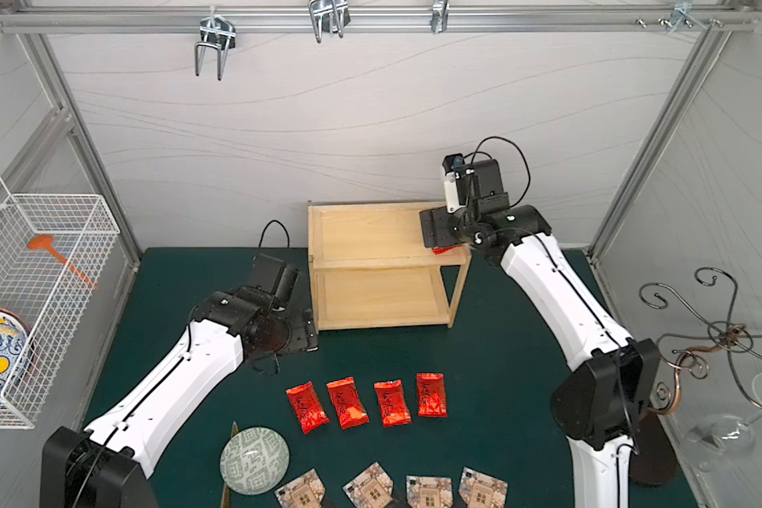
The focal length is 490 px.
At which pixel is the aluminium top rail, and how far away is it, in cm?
(358, 18), 80.0 cm
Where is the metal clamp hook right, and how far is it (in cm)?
(683, 14), 78.0 cm
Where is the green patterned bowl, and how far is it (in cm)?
(253, 461), 88.3 cm
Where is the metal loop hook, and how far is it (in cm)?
(330, 8), 77.9 cm
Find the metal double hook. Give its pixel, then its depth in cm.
(216, 30), 79.9 cm
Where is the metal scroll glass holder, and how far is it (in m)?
(713, 297), 0.729 m
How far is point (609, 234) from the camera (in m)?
1.200
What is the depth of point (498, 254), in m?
0.656
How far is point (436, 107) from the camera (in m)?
0.984
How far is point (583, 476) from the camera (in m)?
0.622
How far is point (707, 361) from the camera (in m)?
0.745
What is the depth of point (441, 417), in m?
0.938
